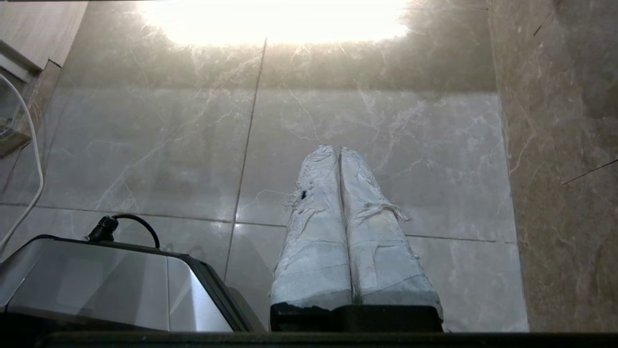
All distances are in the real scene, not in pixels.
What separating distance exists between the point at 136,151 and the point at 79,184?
14.7 cm

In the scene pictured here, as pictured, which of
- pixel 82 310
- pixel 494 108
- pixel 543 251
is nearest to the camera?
pixel 82 310

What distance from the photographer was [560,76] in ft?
1.627

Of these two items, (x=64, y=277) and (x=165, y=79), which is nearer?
(x=64, y=277)

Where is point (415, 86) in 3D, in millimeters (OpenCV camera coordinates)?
(245, -208, 727)

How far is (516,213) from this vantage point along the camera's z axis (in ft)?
1.932

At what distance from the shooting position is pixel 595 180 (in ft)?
1.372

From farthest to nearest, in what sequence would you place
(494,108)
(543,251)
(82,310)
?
(494,108) > (543,251) > (82,310)

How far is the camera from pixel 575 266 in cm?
44.3

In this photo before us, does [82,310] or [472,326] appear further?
[472,326]

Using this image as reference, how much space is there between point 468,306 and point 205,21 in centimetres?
91.7

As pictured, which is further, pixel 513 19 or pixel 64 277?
pixel 513 19

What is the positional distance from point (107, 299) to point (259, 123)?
461 millimetres

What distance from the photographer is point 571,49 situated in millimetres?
475

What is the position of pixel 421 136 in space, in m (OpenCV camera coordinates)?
(0.241, -0.087, 0.681)

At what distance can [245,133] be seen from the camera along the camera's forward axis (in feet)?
2.374

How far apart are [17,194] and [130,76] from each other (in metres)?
0.380

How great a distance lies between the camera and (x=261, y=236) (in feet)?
2.090

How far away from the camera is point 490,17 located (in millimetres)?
767

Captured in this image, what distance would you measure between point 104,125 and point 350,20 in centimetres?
68.3

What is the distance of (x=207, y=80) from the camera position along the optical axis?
78.3cm

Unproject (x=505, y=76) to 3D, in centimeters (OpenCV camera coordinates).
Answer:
(42.3, -21.6, 67.1)

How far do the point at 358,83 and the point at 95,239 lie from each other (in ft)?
1.988
